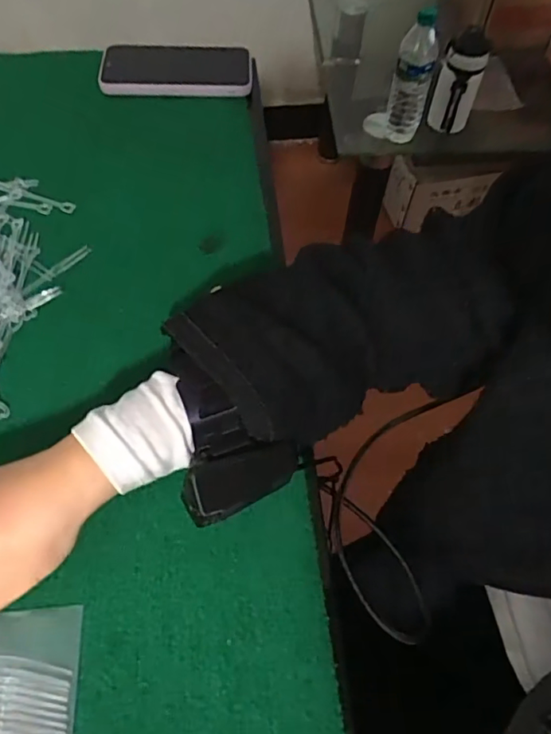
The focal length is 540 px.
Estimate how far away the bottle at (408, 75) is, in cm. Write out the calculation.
Edge pixels: (428, 6), (399, 144)
Physical size ≈ 25.5 cm
Size in pixels = √((428 − 399)² + (144 − 6)²) = 141 px
Distance = focal length × physical size ÷ size in pixels = 540 × 25.5 ÷ 141 = 97.7 cm
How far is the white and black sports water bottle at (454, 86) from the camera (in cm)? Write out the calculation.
Edge pixels: (476, 25), (441, 132)
Physical size ≈ 20.7 cm
Size in pixels = √((476 − 441)² + (132 − 25)²) = 113 px
Distance = focal length × physical size ÷ size in pixels = 540 × 20.7 ÷ 113 = 98.9 cm
